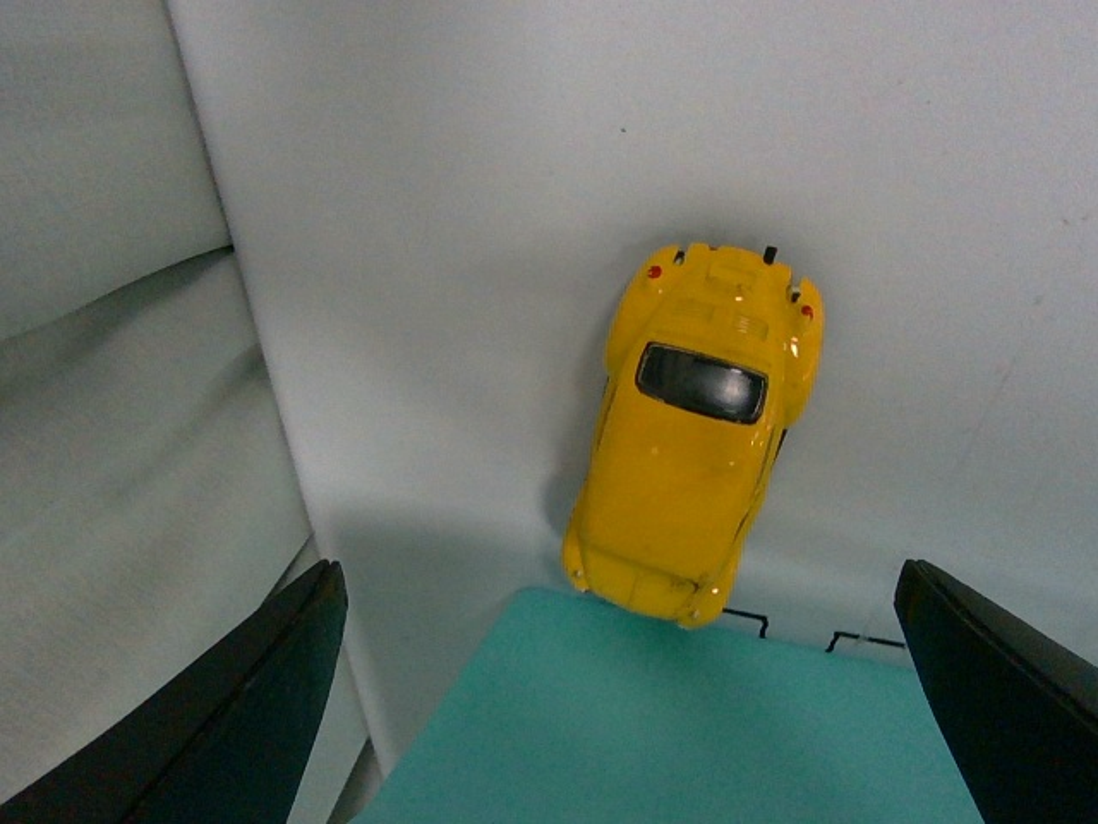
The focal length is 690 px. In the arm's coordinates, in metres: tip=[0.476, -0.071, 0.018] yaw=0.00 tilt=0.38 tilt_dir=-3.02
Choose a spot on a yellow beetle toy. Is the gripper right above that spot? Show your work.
Yellow beetle toy: pixel (695, 438)
Spot straight below the gripper: (679, 408)
Error right in the image ~ 0.005 m
Error up in the image ~ -0.005 m
Image right, in the arm's axes = (cos(yaw), sin(yaw)) = (cos(0.00), sin(0.00)) = (1.000, 0.000)
Image up, in the arm's axes = (-sin(yaw), cos(yaw)) = (0.000, 1.000)
Move = error right * image right + error up * image up = 0.005 * (1.000, 0.000) + (-0.005) * (0.000, 1.000) = (0.005, -0.005) m
Target = tip + move = (0.476, -0.071) + (0.005, -0.005) = (0.481, -0.076) m
Length of the move = sqrt(0.005**2 + (-0.005)**2) = 0.007 m
Lined up (within 0.02 m)? 0.007 < 0.02, so yes
